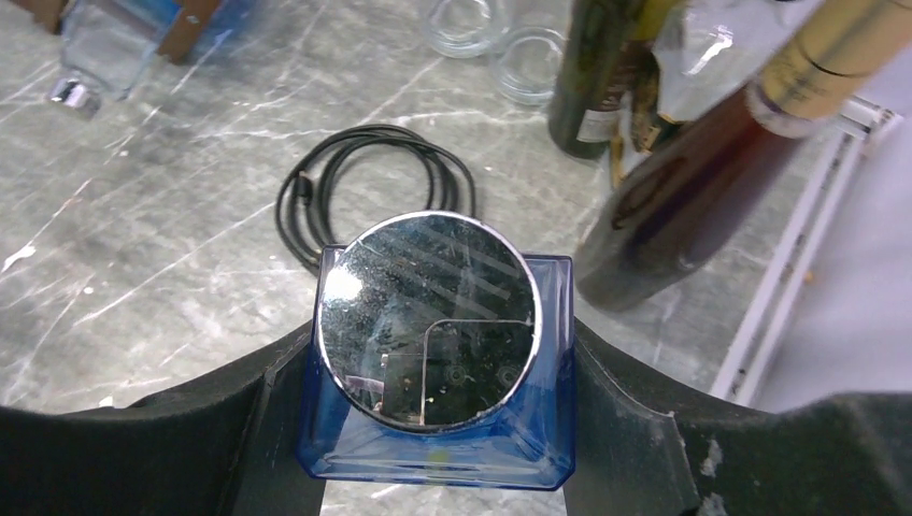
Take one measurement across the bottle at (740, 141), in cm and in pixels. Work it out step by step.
Real size ≈ 4.0 cm
Edge pixels: (710, 111), (775, 176)
Apparent size = √((775 - 710)² + (176 - 111)²) = 92 px
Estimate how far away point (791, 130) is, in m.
0.17
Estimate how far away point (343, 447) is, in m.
0.10
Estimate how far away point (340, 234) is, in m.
0.43
